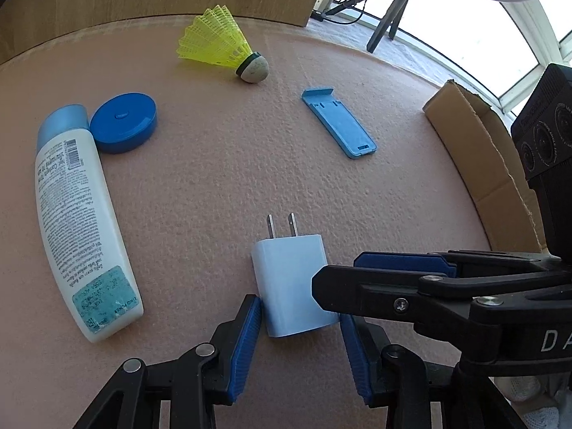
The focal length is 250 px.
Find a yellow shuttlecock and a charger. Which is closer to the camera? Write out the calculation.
Yellow shuttlecock: pixel (214, 40), depth ≈ 14.8 cm
Charger: pixel (287, 264), depth ≈ 11.7 cm
Depths: 11.7 < 14.8
Closer to the camera: charger
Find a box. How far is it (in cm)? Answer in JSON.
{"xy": [474, 134], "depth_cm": 22.6}
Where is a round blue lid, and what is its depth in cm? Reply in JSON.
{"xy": [123, 123], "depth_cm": 12.0}
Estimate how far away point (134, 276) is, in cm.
10.8
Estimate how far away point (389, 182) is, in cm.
20.1
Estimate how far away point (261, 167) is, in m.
0.160
